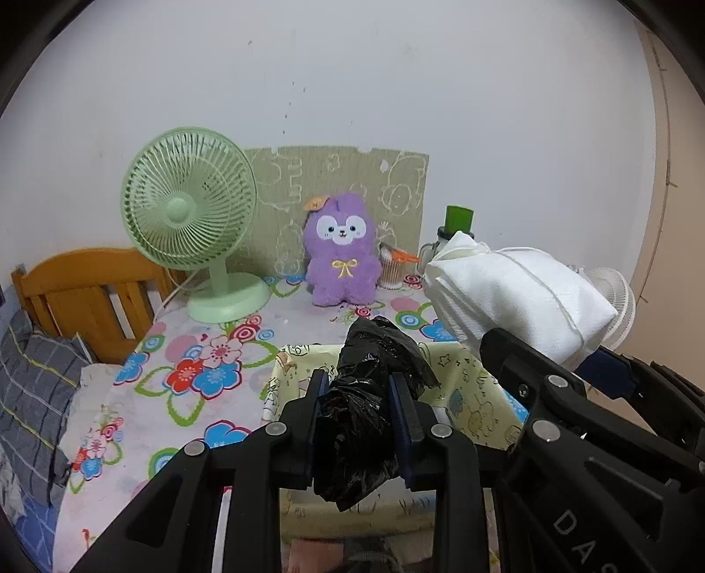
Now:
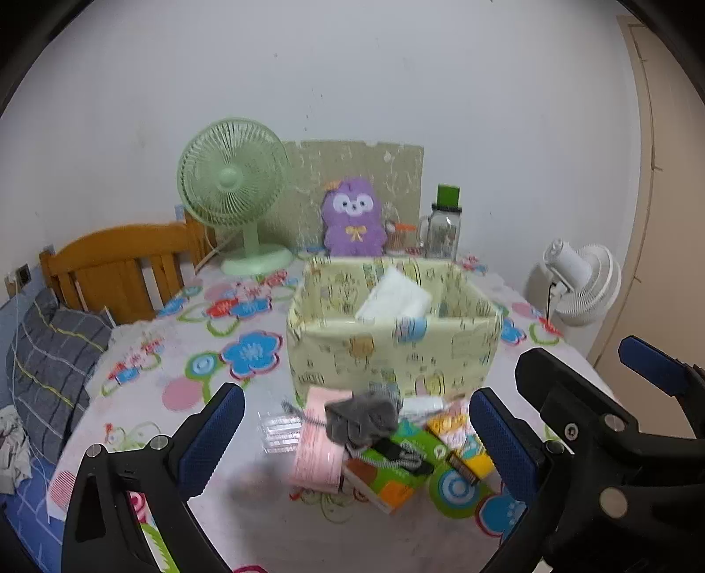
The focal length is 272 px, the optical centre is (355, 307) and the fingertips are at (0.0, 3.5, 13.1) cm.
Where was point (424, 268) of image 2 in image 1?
[436, 353]
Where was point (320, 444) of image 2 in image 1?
out of view
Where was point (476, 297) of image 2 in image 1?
[505, 414]
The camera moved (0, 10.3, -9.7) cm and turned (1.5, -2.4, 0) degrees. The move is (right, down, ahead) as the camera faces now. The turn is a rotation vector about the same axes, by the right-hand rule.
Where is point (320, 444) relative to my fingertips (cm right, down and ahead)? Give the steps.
Match in image 1: out of view, so can't triangulate
Depth ≈ 19.8 cm
Right of the camera ≈ -2.8 cm
Down from the camera ≈ 11.0 cm
From the fingertips = (right, down, depth) - fingertips = (-2.8, 11.0, 19.8) - (0.0, 3.5, 13.1) = (-2.8, 7.5, 6.7) cm
Is that point where the fingertips would close? no
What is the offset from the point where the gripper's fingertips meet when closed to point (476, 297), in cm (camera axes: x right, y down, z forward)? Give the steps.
Match in image 1: (505, 414)
Lens distortion: too large to triangulate
Depth ≈ 27.0 cm
Right of the camera ≈ 12.9 cm
Down from the camera ≈ -1.1 cm
From the fingertips = (right, down, depth) - fingertips = (12.9, -1.1, 27.0) - (0.0, 3.5, 13.1) = (12.9, -4.6, 13.9) cm
Is that point where the fingertips would close? no
